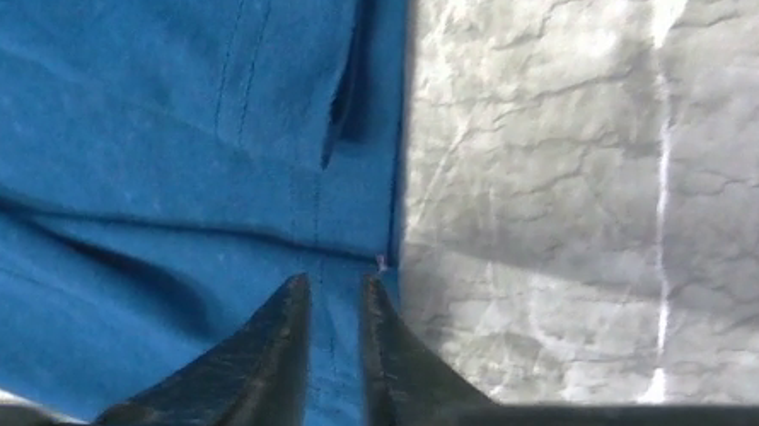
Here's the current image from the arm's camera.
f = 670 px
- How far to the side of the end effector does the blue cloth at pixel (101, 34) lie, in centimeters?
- Looks like 5.3 cm to the left.
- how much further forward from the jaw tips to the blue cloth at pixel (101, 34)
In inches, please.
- About 1.8 in, forward only.
